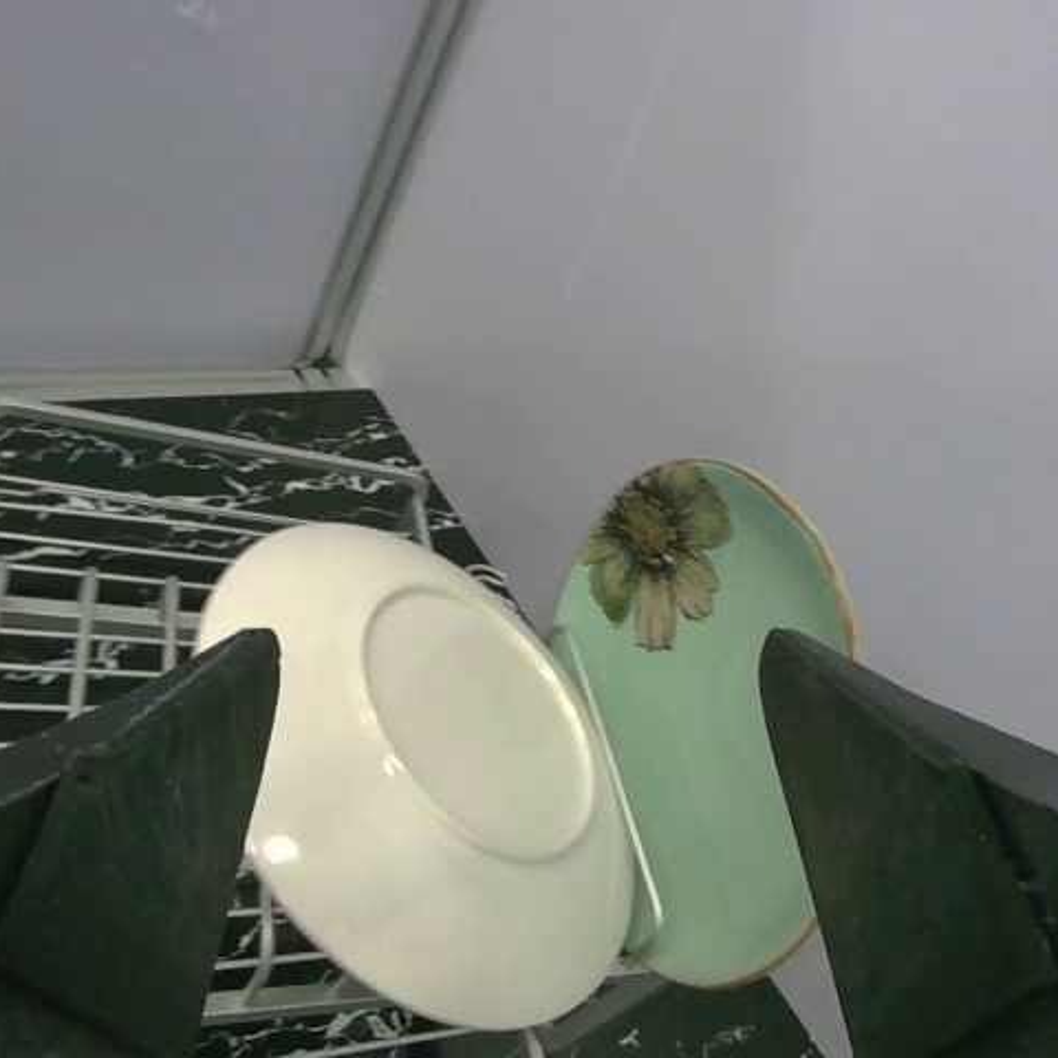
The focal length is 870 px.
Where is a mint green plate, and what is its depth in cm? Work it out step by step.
Location: (702, 560)
Edges: (669, 463), (781, 960)
Size in the image = √((781 - 669)² + (960 - 463)²) = 509 px
Physical size ≈ 18.8 cm
Depth = focal length · physical size / size in the image = 870 · 18.8 / 509 = 32.1 cm
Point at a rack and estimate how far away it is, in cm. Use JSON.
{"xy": [5, 622], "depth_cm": 52.7}
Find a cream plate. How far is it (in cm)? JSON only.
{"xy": [437, 836], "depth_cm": 26.8}
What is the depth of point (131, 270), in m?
0.718
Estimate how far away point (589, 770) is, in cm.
34.2
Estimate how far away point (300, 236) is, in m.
0.781
